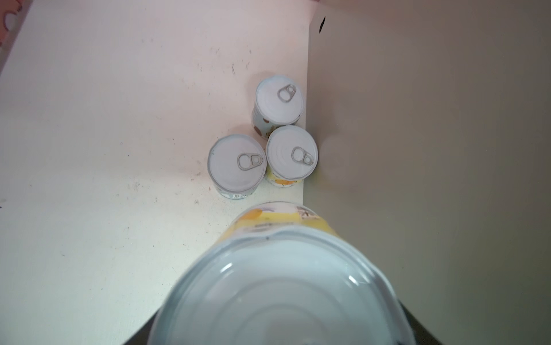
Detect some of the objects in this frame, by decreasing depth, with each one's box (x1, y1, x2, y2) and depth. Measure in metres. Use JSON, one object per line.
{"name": "white tin can", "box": [251, 75, 305, 139], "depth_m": 0.282}
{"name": "white tin can", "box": [266, 125, 318, 187], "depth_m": 0.267}
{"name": "white tin can", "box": [207, 134, 267, 200], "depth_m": 0.247}

